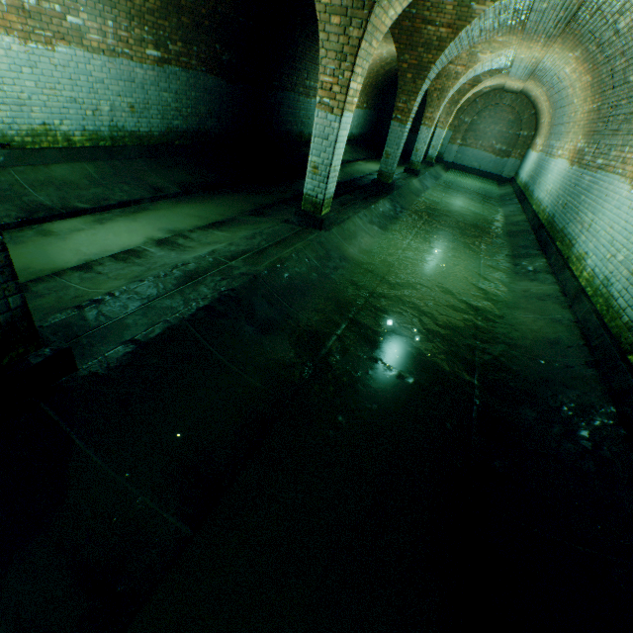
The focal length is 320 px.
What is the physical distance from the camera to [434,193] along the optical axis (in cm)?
1316

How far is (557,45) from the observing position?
8523 mm

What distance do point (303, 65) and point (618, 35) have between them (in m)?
9.22

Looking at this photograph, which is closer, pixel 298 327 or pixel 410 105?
pixel 298 327

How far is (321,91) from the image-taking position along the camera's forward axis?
4.83 m

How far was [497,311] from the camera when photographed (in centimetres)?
535

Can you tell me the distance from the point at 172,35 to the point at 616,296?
32.3ft

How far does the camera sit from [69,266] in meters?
4.21

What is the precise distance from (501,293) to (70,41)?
8.96m

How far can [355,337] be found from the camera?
4.19m

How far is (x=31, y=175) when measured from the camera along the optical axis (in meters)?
5.51

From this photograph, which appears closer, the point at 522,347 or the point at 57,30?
the point at 522,347

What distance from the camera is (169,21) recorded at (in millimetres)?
6812

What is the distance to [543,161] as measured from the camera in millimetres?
13016

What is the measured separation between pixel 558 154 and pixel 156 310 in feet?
45.6

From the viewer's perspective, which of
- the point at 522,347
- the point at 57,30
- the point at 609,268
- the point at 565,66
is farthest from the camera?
the point at 565,66

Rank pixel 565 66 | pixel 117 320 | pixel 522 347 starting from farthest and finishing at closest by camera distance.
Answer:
pixel 565 66
pixel 522 347
pixel 117 320

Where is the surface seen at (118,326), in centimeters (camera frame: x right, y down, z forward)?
(-176, 9, 281)

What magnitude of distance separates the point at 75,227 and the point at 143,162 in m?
3.14

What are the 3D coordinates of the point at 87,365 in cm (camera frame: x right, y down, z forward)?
(-175, 37, 242)

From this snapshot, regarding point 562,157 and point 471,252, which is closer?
point 471,252

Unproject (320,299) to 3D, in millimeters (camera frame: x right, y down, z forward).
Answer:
(63, -245, 4477)

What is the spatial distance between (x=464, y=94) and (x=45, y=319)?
19.2 meters
